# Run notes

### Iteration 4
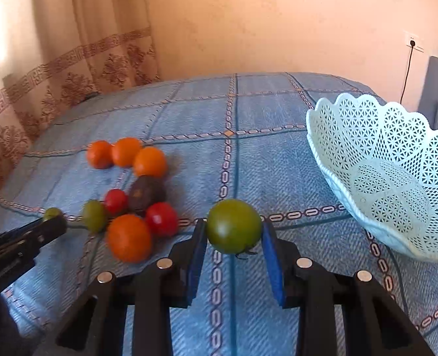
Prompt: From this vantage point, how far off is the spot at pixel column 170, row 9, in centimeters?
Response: The spot at pixel column 170, row 9 is at a depth of 73.6 centimeters.

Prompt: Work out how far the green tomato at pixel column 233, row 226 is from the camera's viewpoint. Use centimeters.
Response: The scene depth at the green tomato at pixel column 233, row 226 is 10.5 centimeters.

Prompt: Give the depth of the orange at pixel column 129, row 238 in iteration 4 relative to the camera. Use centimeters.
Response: The camera's distance to the orange at pixel column 129, row 238 in iteration 4 comes out to 13.0 centimeters.


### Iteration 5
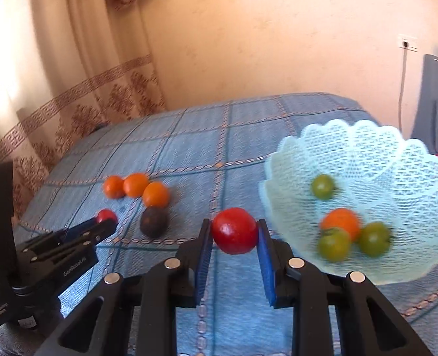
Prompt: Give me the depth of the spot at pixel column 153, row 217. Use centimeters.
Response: The z-distance from the camera to the spot at pixel column 153, row 217 is 22.0 centimeters.

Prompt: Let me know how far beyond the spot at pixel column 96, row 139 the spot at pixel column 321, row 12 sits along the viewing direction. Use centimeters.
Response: Seen from the camera, the spot at pixel column 321, row 12 lies further off than the spot at pixel column 96, row 139 by about 14.8 centimeters.

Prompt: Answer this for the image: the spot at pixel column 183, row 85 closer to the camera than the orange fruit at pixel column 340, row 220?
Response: No

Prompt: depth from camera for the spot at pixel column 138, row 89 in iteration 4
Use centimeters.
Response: Seen from the camera, the spot at pixel column 138, row 89 in iteration 4 lies at a depth of 45.2 centimeters.


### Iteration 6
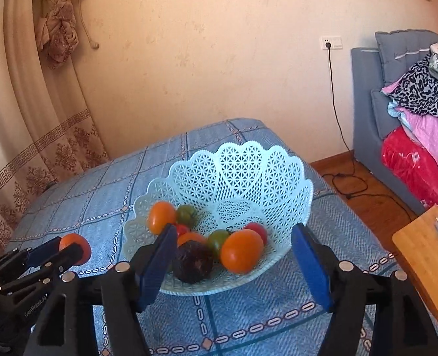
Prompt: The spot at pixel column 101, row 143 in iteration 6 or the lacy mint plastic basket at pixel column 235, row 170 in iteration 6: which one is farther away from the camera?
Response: Of the spot at pixel column 101, row 143 in iteration 6 and the lacy mint plastic basket at pixel column 235, row 170 in iteration 6, the one farther from the camera is the spot at pixel column 101, row 143 in iteration 6.

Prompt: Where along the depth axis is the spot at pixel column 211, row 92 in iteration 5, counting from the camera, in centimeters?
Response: The spot at pixel column 211, row 92 in iteration 5 is at a depth of 105.7 centimeters.

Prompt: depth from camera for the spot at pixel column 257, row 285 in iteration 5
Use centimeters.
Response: The spot at pixel column 257, row 285 in iteration 5 has a depth from the camera of 16.1 centimeters.

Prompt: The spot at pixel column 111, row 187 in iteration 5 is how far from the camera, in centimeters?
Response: Measured from the camera, the spot at pixel column 111, row 187 in iteration 5 is 27.8 centimeters away.

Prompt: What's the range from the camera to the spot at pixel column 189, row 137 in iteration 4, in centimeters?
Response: Relative to the camera, the spot at pixel column 189, row 137 in iteration 4 sits at a depth of 25.6 centimeters.

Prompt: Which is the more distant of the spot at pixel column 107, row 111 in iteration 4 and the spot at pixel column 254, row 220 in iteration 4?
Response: Of the two, the spot at pixel column 107, row 111 in iteration 4 and the spot at pixel column 254, row 220 in iteration 4, the farther is the spot at pixel column 107, row 111 in iteration 4.

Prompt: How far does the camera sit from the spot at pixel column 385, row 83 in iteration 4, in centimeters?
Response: The scene depth at the spot at pixel column 385, row 83 in iteration 4 is 79.3 centimeters.

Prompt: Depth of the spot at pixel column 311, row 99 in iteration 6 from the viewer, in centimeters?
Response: From where the picture was taken, the spot at pixel column 311, row 99 in iteration 6 is about 111.6 centimeters away.

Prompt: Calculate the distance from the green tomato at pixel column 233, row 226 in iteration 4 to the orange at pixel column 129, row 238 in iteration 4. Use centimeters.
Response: A straight line from the green tomato at pixel column 233, row 226 in iteration 4 to the orange at pixel column 129, row 238 in iteration 4 would be 7.8 centimeters long.

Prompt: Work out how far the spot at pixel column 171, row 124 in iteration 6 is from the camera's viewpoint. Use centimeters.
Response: The spot at pixel column 171, row 124 in iteration 6 is at a depth of 111.8 centimeters.

